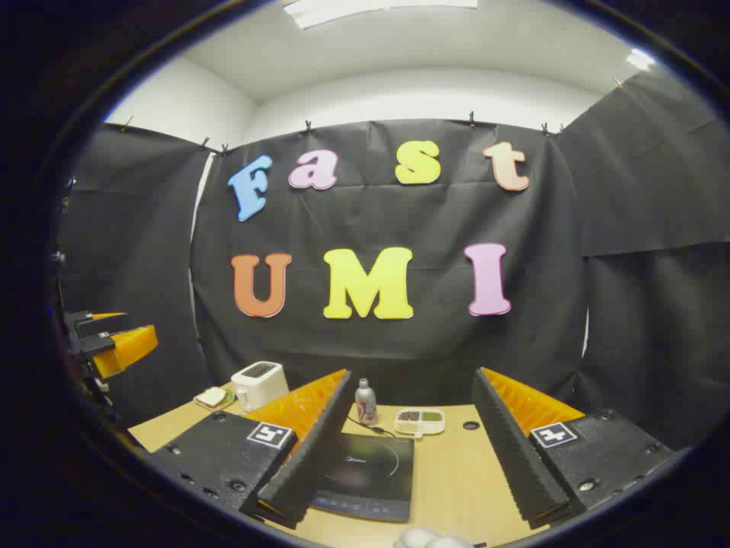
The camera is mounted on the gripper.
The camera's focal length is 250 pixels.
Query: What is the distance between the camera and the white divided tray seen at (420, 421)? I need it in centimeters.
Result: Roughly 64.3cm.
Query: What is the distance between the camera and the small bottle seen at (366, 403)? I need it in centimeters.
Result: Roughly 65.6cm.
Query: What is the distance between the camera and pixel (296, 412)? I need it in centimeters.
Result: Roughly 9.3cm.
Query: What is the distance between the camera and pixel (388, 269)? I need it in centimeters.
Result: Roughly 92.7cm.
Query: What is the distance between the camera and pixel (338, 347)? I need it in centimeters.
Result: Roughly 94.2cm.
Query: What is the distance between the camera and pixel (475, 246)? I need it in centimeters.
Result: Roughly 83.9cm.
